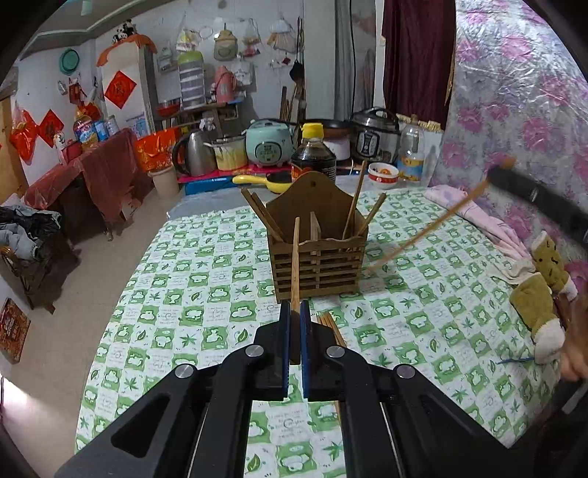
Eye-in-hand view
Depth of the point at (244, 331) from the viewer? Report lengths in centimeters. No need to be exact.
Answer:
Somewhere near 33 centimeters.
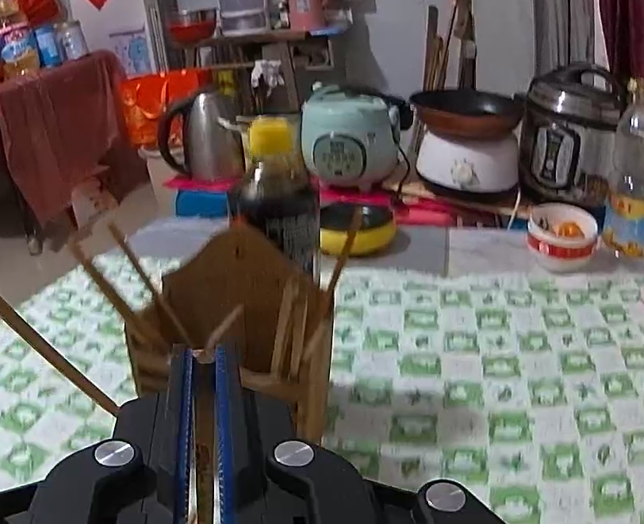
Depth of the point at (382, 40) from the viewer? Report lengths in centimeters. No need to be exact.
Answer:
Somewhere near 232 centimeters.
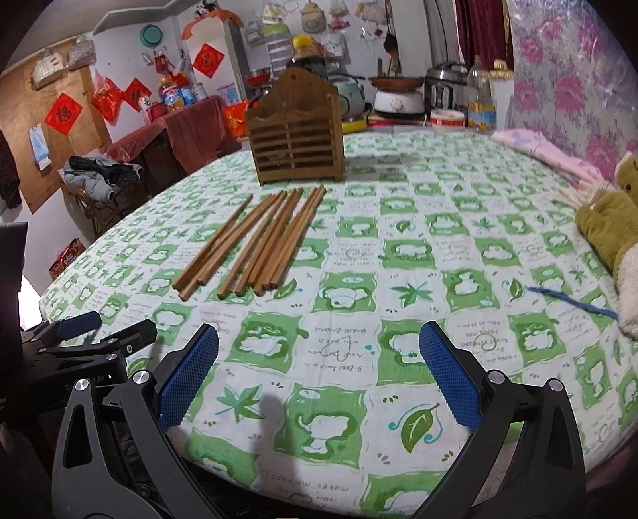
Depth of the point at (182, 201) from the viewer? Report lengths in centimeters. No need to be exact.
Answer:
Somewhere near 42 centimeters.
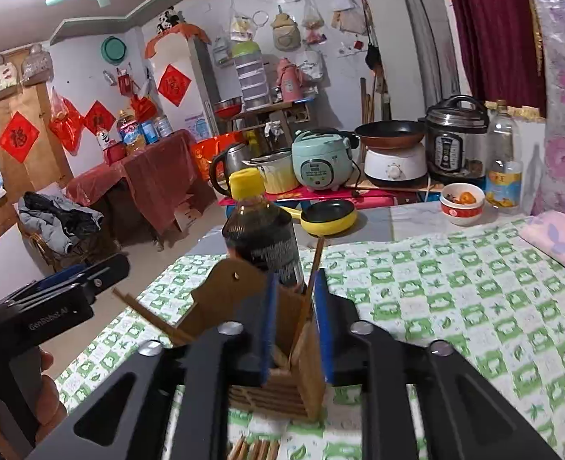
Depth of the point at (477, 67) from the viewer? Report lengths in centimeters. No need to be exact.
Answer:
Somewhere near 60 centimeters.
